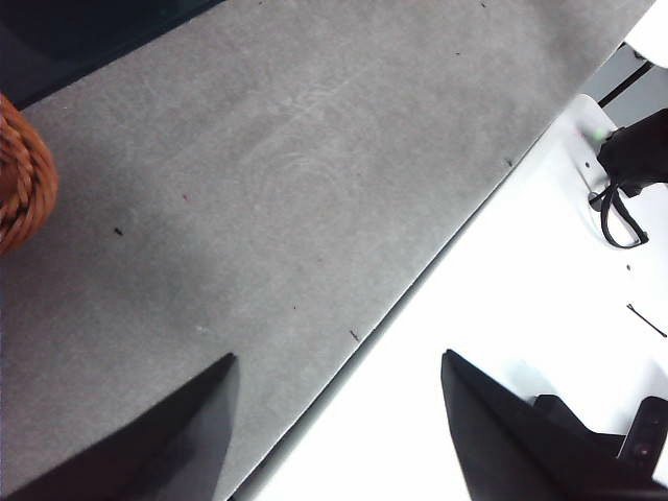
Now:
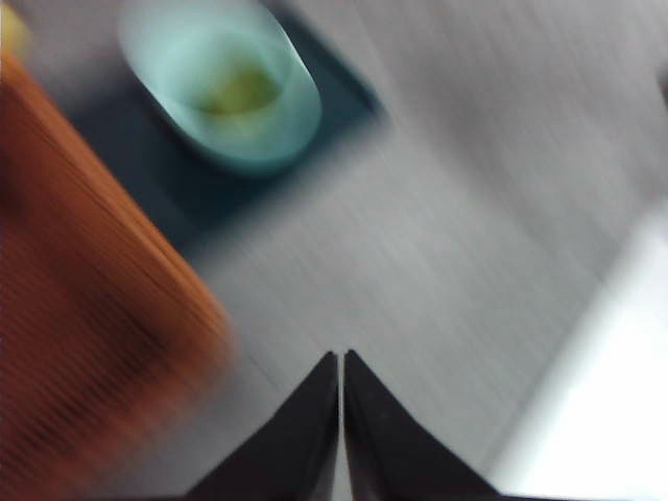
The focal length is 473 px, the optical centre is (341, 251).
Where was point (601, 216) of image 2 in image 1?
[523, 104]
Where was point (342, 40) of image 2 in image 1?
out of view
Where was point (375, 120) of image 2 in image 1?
out of view
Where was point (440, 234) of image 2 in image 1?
[358, 110]
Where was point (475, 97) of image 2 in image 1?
out of view
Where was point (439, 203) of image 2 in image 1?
[359, 73]
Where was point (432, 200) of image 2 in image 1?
[351, 69]
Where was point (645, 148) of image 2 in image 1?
[573, 36]
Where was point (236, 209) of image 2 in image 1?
[104, 54]
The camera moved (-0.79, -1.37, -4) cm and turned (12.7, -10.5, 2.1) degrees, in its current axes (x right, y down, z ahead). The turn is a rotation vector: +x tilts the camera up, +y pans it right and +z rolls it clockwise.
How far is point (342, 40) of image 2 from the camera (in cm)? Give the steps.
In image 1: out of view, so can't triangulate
Estimated depth ≈ 47.7 cm
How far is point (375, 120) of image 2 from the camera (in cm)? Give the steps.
In image 1: out of view, so can't triangulate
Estimated depth ≈ 44.7 cm
